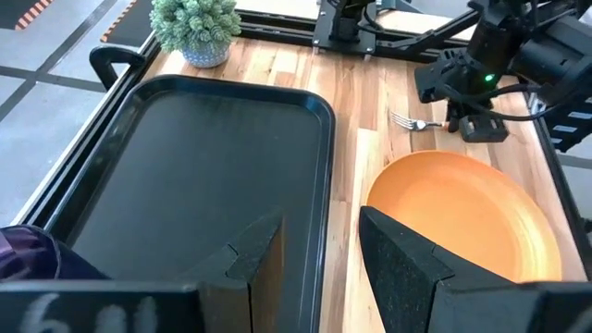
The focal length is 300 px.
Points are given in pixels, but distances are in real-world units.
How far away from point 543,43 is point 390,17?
0.452 m

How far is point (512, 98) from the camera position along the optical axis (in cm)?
58.9

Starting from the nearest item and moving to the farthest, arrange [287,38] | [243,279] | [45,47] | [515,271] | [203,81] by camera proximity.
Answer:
[243,279]
[515,271]
[203,81]
[287,38]
[45,47]

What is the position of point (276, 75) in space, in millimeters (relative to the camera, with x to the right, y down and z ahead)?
(-43, -185, 593)

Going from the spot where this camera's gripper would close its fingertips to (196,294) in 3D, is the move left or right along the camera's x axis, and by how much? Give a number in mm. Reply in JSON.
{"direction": "left", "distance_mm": 22}

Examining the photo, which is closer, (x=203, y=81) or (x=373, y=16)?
(x=203, y=81)

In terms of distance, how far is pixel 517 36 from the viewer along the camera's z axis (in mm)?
347

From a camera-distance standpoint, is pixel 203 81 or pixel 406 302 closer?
pixel 406 302

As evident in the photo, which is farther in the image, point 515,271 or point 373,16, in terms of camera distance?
point 373,16

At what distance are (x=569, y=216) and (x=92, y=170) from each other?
71.8 centimetres

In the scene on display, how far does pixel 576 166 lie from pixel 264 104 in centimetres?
187.9

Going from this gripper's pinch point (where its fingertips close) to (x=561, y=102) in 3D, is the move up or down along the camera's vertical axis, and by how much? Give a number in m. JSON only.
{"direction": "up", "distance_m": 0.095}

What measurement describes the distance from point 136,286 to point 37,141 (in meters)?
2.063

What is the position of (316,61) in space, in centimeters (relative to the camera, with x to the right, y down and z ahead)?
(3.9, -22.3, 62.2)

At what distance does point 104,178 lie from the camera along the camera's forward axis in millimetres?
447

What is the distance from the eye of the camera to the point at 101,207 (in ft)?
1.384

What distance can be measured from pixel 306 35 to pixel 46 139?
1.662 meters

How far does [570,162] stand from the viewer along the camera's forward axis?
5.280 feet

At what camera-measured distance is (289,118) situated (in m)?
0.528

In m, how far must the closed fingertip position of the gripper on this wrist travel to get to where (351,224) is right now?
0.330

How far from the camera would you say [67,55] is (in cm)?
197.2

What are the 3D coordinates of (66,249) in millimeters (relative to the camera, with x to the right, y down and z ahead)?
(-192, 67, 246)

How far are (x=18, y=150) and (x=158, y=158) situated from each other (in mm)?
1630

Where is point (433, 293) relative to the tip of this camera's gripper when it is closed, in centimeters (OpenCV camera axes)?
(1.7, 0.6, -5.0)

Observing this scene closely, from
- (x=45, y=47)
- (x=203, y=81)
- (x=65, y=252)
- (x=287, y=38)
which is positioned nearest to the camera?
(x=65, y=252)

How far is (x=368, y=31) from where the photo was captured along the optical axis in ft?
2.051

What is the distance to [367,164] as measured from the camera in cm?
48.6
